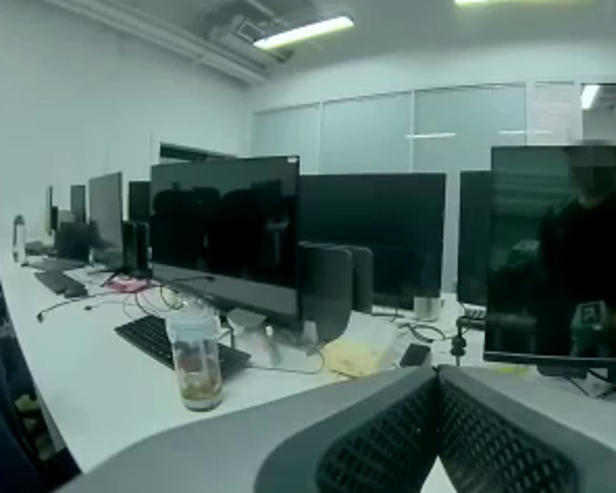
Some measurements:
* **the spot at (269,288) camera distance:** 0.78 meters
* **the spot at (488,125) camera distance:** 2.76 meters
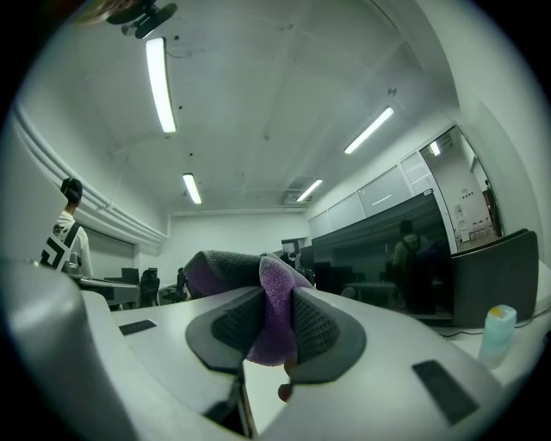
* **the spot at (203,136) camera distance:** 2.20 meters
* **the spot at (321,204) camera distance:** 4.75 meters
